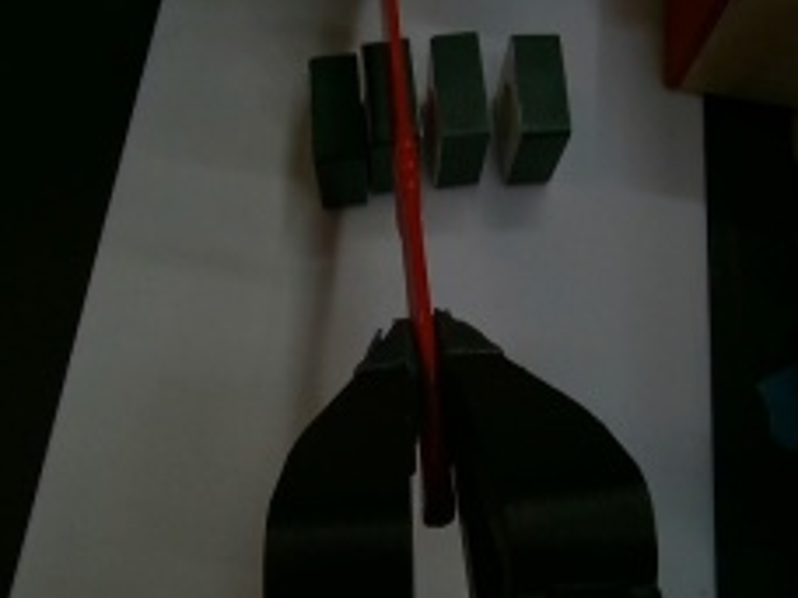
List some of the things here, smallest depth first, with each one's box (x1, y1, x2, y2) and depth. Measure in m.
1. dark green block: [312, 52, 368, 210]; 0.223 m
2. dark green block: [497, 35, 570, 185]; 0.226 m
3. dark green block: [427, 31, 490, 189]; 0.227 m
4. dark green block: [360, 38, 420, 192]; 0.230 m

